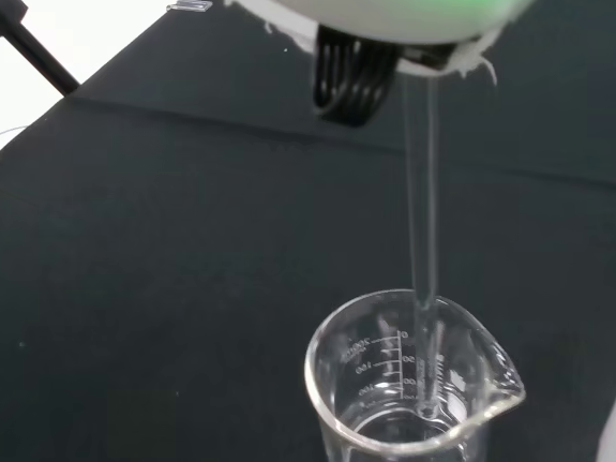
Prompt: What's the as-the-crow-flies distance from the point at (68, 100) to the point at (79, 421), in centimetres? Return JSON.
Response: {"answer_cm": 33.2}

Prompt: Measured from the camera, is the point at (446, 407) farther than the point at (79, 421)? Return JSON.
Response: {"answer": false}

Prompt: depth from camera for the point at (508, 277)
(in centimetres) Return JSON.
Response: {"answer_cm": 37.3}

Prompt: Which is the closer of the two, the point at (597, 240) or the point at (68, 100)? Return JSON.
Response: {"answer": "point at (597, 240)"}

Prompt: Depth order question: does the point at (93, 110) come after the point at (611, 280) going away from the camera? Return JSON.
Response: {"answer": true}

